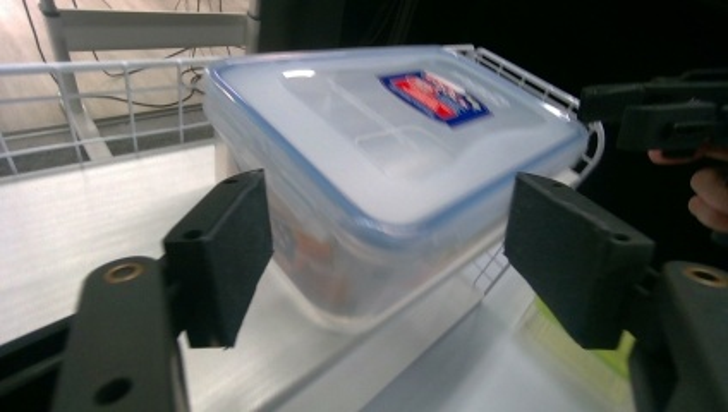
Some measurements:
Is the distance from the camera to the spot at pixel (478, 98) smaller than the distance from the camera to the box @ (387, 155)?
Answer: no
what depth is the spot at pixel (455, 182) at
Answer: Its depth is about 15.6 cm.
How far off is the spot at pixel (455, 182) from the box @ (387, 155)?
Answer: The distance is about 3.1 cm.
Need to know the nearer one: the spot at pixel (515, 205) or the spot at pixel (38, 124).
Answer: It's the spot at pixel (515, 205).
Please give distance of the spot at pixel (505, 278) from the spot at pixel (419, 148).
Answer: They're about 39.6 cm apart.
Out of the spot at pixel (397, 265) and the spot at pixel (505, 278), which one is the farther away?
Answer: The spot at pixel (505, 278) is deeper.
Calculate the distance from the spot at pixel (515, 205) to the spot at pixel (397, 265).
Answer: Straight line: 4.4 cm.
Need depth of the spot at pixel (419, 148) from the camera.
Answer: Estimated at 17.1 cm.
